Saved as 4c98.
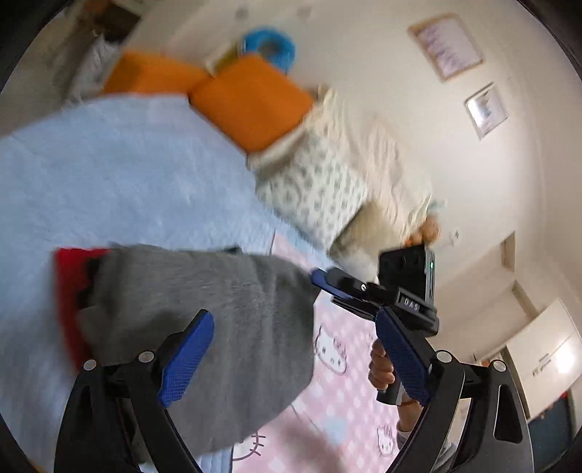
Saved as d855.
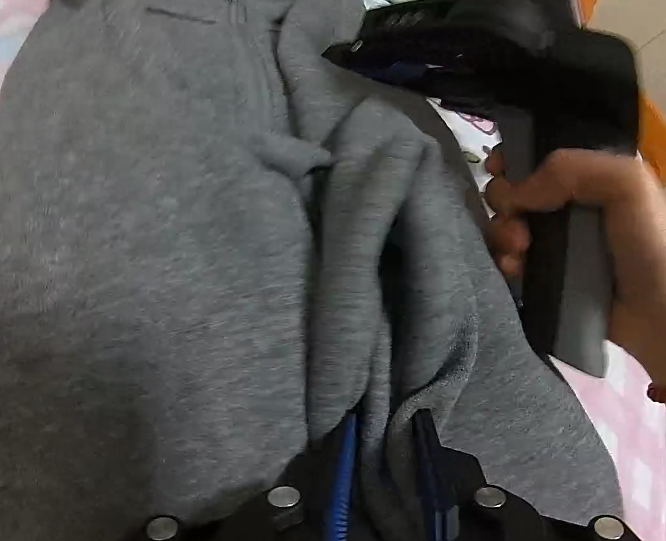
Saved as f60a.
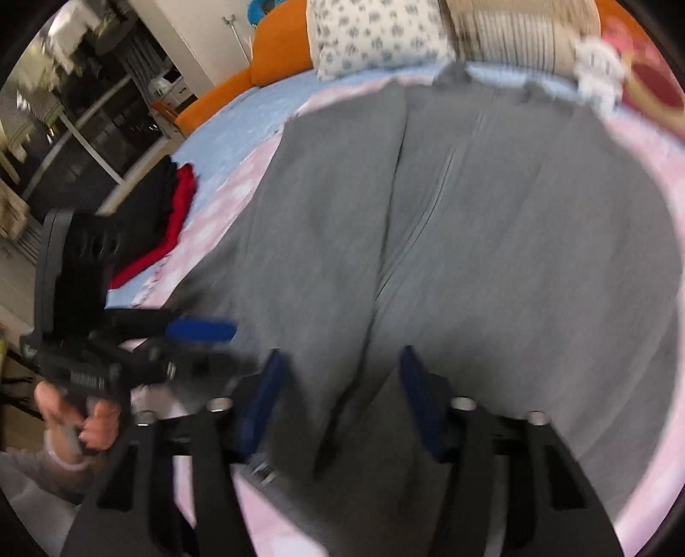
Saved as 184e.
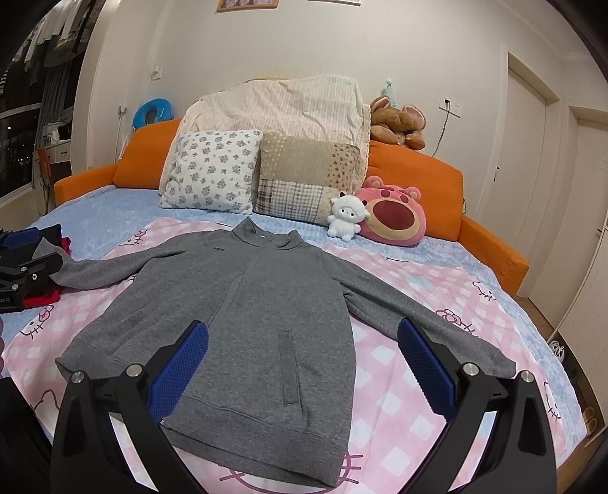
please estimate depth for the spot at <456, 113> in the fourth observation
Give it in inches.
I'd estimate 42.1 inches.
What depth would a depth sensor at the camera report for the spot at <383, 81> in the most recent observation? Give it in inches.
40.4 inches.
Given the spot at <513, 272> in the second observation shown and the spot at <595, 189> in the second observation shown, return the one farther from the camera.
The spot at <513, 272> in the second observation shown is deeper.
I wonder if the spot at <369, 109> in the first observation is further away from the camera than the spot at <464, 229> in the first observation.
no
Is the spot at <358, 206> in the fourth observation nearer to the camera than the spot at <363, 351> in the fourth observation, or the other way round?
The spot at <363, 351> in the fourth observation.
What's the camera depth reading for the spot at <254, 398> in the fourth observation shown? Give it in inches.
It's 10.4 inches away.
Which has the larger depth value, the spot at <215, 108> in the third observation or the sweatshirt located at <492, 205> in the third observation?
The spot at <215, 108> in the third observation is further away.
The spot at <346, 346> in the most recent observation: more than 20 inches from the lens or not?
no
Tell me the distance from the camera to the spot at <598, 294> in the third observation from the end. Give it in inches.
Roughly 5.5 inches from the viewpoint.
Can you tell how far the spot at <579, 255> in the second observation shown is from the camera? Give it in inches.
Looks like 5.6 inches.
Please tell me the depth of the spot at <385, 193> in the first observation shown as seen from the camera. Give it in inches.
The camera is 44.5 inches from the spot at <385, 193> in the first observation shown.
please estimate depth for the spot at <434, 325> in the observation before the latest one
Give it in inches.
About 6.0 inches from the camera.
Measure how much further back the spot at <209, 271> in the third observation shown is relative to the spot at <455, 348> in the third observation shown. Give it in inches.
Depth difference is 5.2 inches.
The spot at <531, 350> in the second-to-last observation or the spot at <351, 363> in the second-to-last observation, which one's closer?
Looks like the spot at <531, 350> in the second-to-last observation.
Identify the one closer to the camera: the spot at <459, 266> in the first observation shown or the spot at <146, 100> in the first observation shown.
Pretty sure it's the spot at <146, 100> in the first observation shown.
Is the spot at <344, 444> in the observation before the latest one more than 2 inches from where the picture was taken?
yes
